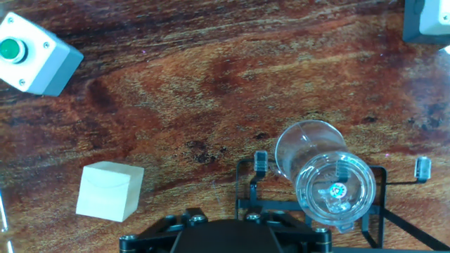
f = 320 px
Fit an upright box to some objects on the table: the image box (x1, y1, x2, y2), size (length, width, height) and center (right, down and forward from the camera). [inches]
- white cube block: [76, 162, 143, 222], [2.5, 2.4, 2.5], [-5.7, 3.2, 16.4] in

